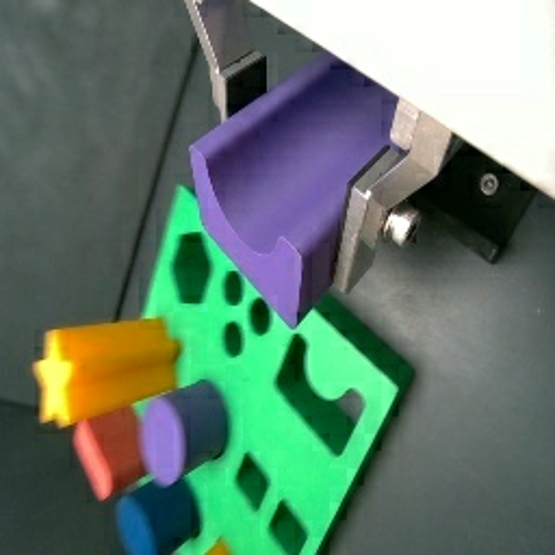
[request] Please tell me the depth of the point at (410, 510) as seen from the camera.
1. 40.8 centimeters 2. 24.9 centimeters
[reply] 2.
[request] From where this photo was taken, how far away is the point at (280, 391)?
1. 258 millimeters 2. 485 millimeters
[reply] 1.
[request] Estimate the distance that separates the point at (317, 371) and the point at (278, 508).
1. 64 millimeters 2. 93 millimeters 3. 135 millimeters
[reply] 2.
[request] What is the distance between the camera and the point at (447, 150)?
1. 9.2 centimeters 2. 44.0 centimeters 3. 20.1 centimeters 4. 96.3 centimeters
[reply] 1.
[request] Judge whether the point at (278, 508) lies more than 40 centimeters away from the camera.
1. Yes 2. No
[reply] 2.
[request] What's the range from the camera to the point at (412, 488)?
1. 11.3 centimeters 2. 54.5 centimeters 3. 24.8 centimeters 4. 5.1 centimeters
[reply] 3.
